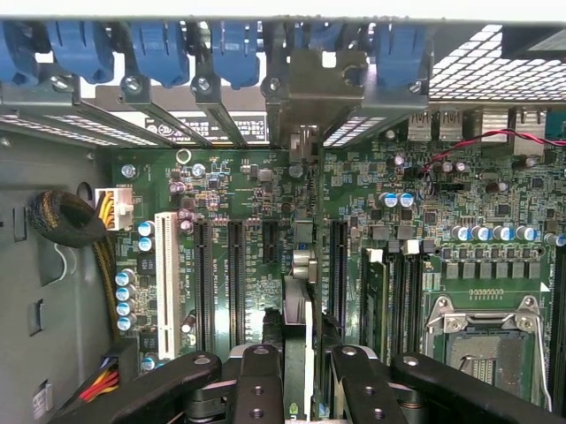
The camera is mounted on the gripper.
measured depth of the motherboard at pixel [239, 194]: 21 cm.
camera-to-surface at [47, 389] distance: 16 cm.
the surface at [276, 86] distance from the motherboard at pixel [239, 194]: 12 cm.
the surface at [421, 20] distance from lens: 6 cm.
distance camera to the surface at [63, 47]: 9 cm.
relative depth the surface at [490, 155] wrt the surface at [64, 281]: 3 cm.
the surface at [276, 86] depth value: 10 cm.
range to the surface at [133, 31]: 8 cm.
